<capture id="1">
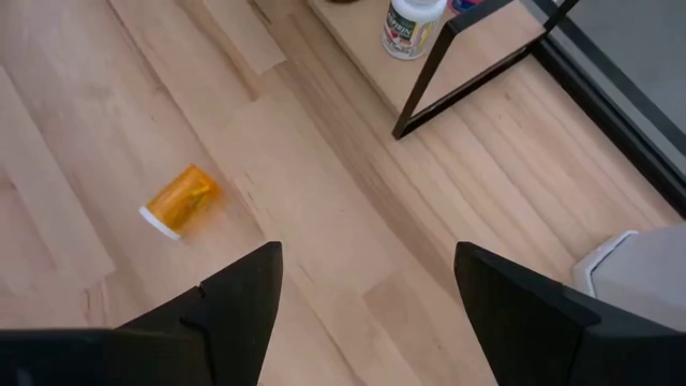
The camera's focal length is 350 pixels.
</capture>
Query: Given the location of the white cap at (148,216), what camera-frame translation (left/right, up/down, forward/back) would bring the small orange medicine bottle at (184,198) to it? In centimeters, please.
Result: left 3, down 2, back 2
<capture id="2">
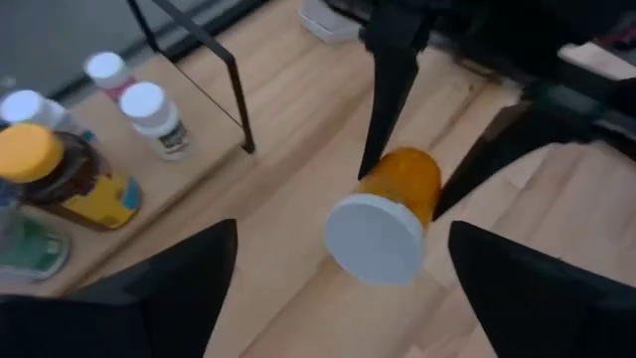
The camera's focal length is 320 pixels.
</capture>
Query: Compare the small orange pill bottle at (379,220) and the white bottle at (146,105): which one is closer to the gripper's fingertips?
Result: small orange pill bottle
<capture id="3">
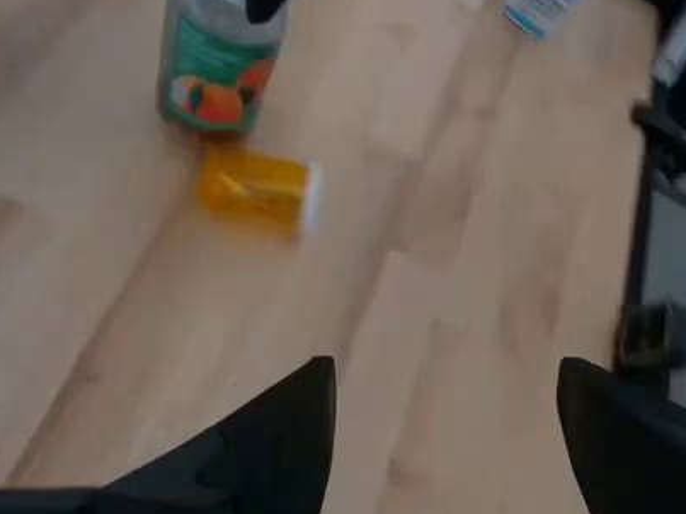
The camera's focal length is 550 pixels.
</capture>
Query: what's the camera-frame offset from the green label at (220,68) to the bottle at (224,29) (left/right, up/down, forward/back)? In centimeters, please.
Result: right 1, up 1, back 2
